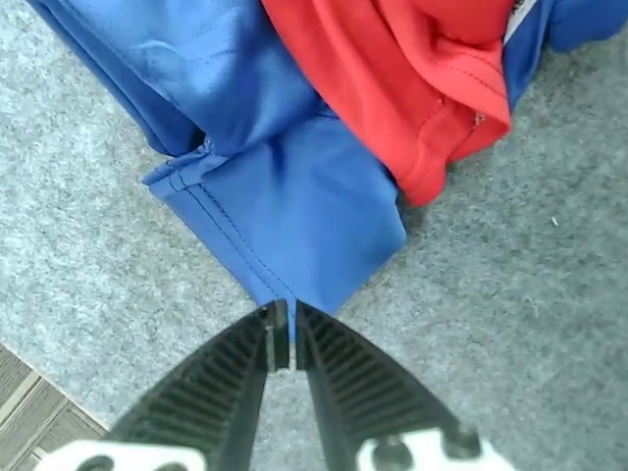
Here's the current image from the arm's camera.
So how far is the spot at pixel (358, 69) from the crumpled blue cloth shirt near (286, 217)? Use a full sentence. The Euclidean distance from the spot at pixel (358, 69) to the crumpled blue cloth shirt near (286, 217) measures 2.8 in.
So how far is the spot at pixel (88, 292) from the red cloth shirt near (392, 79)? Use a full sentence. The Euclidean distance from the spot at pixel (88, 292) to the red cloth shirt near (392, 79) measures 6.6 in.
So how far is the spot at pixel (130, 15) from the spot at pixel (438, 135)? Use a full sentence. The Euclidean distance from the spot at pixel (130, 15) to the spot at pixel (438, 135) measures 4.3 in.
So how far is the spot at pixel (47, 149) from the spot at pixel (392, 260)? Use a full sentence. The Euclidean distance from the spot at pixel (47, 149) to the spot at pixel (392, 260) measures 6.4 in.
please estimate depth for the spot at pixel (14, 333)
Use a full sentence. The z-distance from the camera to the spot at pixel (14, 333) is 8.6 in.
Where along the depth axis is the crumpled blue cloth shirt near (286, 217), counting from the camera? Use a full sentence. From the lens, the crumpled blue cloth shirt near (286, 217) is about 7.5 in away.
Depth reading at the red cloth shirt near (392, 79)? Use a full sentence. The distance from the camera to the red cloth shirt near (392, 79) comes out to 6.0 in.
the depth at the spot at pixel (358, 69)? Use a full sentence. The camera depth at the spot at pixel (358, 69) is 5.7 in.
